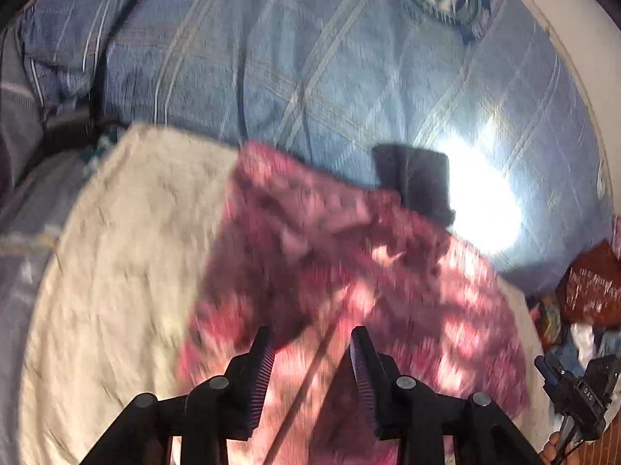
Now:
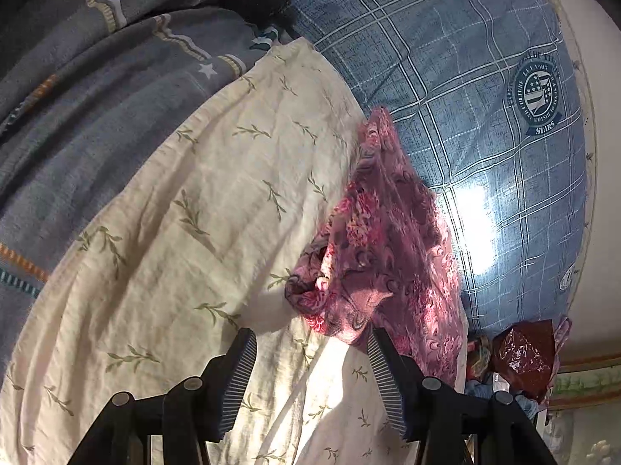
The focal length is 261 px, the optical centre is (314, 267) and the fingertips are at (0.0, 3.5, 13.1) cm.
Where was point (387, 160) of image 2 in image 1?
[288, 208]
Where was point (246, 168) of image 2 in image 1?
[79, 375]
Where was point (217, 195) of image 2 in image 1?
[70, 417]
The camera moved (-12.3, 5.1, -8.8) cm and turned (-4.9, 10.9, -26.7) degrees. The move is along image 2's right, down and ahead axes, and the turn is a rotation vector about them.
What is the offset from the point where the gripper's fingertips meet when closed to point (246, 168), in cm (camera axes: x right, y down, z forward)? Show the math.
In image 1: (79, 375)
Lens distortion: too large to triangulate
Estimated depth ≈ 16.1 cm
Right of the camera ≈ -4.6 cm
Down from the camera ≈ -6.7 cm
From the fingertips = (right, down, depth) - fingertips = (-4.6, -6.7, 16.1) - (0.0, 3.5, 13.1) = (-4.6, -10.2, 3.0) cm
If I closed now, would that point be between the fingertips? no
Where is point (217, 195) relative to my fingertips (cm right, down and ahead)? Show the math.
In image 1: (70, 417)
Lens distortion: too large to triangulate
Estimated depth ≈ 14.4 cm
Right of the camera ≈ -5.9 cm
Down from the camera ≈ -4.3 cm
From the fingertips = (right, down, depth) - fingertips = (-5.9, -4.3, 14.4) - (0.0, 3.5, 13.1) = (-5.9, -7.8, 1.3) cm
If I closed now, would that point be between the fingertips? no
